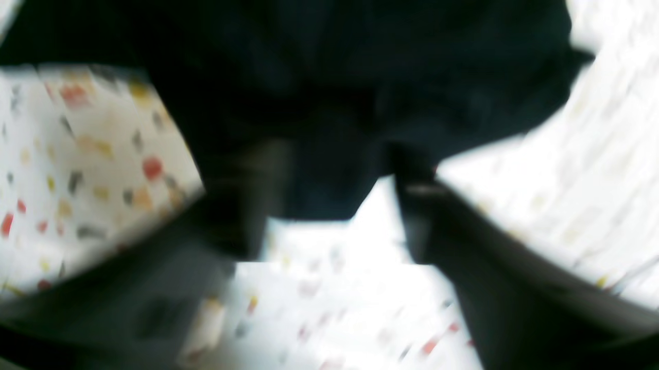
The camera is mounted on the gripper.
straight-line distance the surface at column 84, row 204 to the surface at column 469, row 172	25.3 centimetres.
est. distance the surface at column 64, row 104 to the surface at column 322, row 355	23.6 centimetres.
the surface at column 621, row 208 camera depth	19.8 centimetres.
